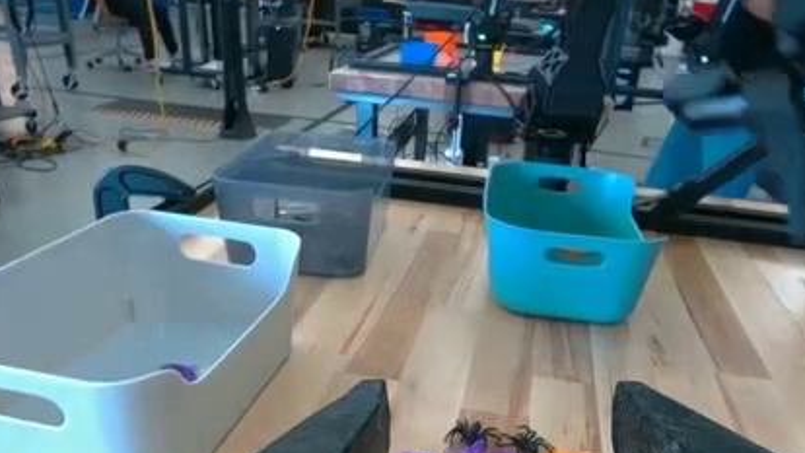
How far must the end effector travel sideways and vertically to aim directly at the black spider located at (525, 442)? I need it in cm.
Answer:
3.4 centimetres to the right / 14.8 centimetres down
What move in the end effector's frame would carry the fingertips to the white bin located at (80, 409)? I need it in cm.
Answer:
16.8 centimetres to the left / 7.7 centimetres down / 13.9 centimetres forward
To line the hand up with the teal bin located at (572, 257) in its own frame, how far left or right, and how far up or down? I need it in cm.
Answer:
8.6 centimetres to the right / 8.0 centimetres down
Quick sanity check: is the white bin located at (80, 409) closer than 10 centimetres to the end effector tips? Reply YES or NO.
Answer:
NO
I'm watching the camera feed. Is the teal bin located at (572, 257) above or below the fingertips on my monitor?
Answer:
above
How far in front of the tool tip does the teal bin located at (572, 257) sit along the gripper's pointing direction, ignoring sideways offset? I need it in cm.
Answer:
38.8 centimetres
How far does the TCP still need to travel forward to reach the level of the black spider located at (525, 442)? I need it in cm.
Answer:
22.6 centimetres
